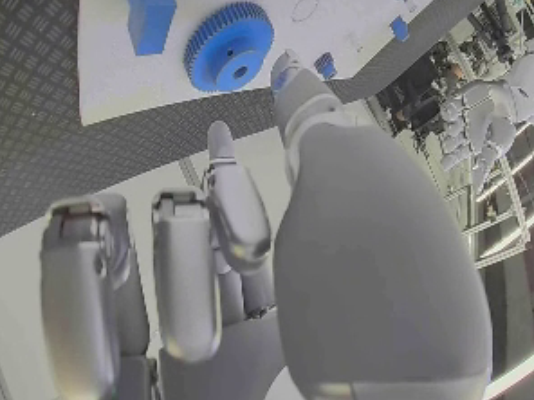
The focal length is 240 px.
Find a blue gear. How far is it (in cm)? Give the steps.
Location: (230, 47)
Opposite edges: (206, 90), (251, 2)
Apparent span = √((251 - 206)² + (90 - 2)²) = 99 px
Actual span ≈ 5.5 cm
Depth = focal length × actual span / apparent span = 240 × 5.5 / 99 = 13.3 cm
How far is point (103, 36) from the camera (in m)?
0.091
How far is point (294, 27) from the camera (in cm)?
18.5
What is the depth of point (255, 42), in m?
0.146
